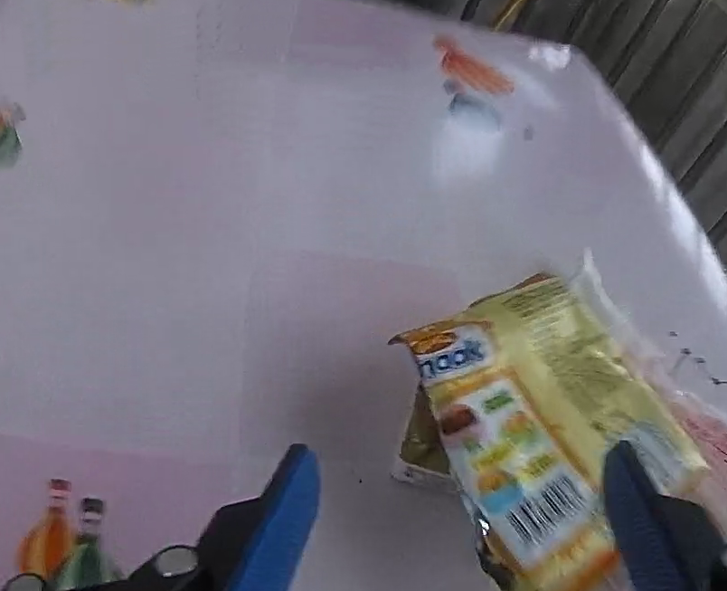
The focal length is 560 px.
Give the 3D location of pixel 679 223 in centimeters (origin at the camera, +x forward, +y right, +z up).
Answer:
(37.1, 23.8, 5.8)

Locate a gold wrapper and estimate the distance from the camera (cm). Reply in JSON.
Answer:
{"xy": [418, 452], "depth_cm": 18.3}

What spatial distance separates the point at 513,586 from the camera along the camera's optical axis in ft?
0.433

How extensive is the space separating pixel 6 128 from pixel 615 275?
0.359m

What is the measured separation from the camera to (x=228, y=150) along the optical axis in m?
0.282

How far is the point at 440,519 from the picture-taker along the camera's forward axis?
187mm

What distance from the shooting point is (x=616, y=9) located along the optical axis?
1290 millimetres

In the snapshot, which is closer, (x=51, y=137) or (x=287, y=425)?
(x=287, y=425)

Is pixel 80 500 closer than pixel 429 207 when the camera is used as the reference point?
Yes

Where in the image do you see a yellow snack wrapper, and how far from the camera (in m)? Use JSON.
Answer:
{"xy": [533, 438], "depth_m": 0.163}

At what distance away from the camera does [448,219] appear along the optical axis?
29.3 centimetres

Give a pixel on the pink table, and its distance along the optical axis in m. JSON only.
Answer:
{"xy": [99, 284], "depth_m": 0.211}

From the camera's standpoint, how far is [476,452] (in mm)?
156

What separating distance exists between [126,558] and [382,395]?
0.115 metres

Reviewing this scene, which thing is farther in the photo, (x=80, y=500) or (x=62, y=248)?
(x=62, y=248)

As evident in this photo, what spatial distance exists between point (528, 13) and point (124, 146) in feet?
4.832

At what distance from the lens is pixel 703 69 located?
993 millimetres

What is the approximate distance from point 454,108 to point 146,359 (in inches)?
10.85

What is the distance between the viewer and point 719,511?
212mm

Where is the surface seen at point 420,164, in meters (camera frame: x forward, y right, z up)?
(0.319, 0.032, 0.077)
